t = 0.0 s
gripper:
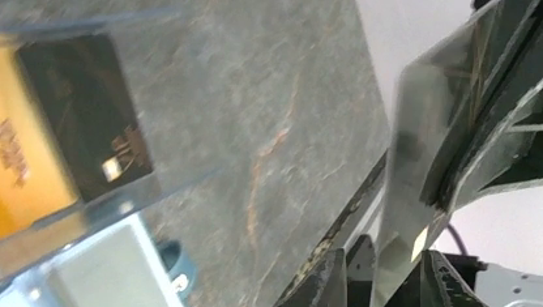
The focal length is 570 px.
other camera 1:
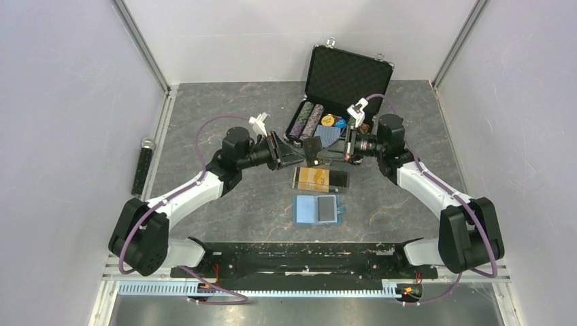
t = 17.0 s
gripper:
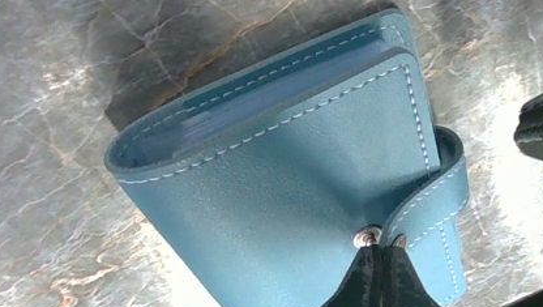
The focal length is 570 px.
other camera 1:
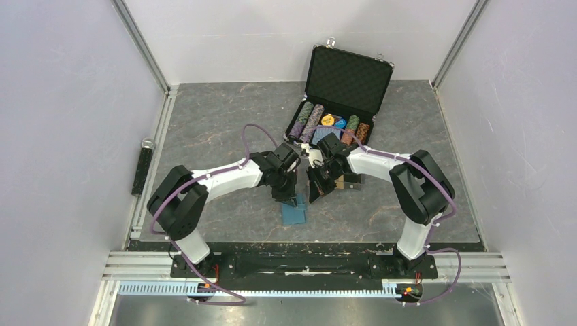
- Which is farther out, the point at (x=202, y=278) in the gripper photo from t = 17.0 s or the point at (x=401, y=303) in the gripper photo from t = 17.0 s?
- the point at (x=202, y=278) in the gripper photo from t = 17.0 s
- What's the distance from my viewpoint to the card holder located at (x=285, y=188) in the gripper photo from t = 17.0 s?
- approximately 5.3 in
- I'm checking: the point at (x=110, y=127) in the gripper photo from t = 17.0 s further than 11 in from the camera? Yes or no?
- no
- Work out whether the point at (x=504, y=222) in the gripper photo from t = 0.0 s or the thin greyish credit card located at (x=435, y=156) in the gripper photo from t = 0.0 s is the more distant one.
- the point at (x=504, y=222) in the gripper photo from t = 0.0 s
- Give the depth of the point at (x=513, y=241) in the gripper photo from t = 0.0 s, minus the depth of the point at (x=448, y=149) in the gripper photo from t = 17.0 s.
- 24.3 in
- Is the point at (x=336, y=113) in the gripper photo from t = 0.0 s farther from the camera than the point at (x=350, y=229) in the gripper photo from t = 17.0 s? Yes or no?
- yes
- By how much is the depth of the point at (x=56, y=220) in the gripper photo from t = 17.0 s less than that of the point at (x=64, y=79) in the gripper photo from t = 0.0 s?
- 7.6 in
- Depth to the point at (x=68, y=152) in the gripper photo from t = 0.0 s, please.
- approximately 13.5 in
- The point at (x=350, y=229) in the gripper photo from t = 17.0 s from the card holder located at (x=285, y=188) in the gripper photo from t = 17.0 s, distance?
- approximately 0.9 in
